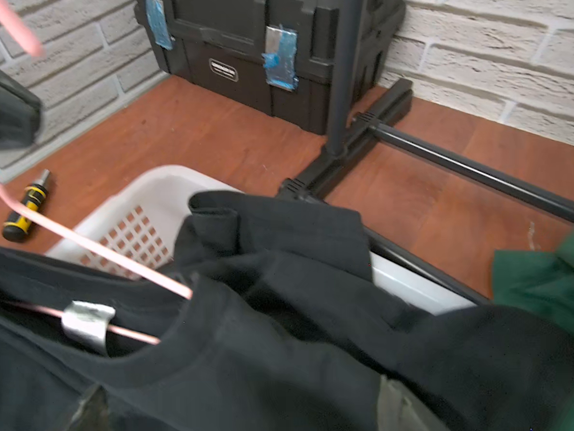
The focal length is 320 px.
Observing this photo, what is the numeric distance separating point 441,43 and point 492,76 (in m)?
0.08

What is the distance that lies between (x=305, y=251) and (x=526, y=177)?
351 mm

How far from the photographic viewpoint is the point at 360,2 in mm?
298

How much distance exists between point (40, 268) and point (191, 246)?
122 mm

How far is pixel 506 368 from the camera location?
0.622 ft

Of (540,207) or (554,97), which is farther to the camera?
(554,97)

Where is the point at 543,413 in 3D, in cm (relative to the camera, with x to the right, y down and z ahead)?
(12.4, 9.0, 17.6)

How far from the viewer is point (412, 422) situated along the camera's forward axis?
0.09 meters

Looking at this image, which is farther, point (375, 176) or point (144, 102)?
point (144, 102)

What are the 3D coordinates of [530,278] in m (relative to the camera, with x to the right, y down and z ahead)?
(0.210, 0.052, 0.314)

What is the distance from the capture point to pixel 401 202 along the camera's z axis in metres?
0.42

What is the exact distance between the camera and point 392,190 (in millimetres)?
430

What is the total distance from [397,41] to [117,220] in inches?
19.67

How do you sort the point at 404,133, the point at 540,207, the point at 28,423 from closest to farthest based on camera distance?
the point at 28,423 < the point at 540,207 < the point at 404,133

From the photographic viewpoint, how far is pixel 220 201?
0.918 feet

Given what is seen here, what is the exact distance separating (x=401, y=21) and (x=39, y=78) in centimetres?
60.0

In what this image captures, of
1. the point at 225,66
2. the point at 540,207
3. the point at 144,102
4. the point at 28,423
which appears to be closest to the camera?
the point at 28,423

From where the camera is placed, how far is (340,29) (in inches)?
12.49

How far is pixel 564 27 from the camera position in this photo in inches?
16.97

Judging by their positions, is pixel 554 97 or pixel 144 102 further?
pixel 144 102

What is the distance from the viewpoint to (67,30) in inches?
20.48

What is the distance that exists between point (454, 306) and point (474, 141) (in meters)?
0.34

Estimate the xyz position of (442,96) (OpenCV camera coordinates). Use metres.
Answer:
(0.240, -0.176, 0.550)
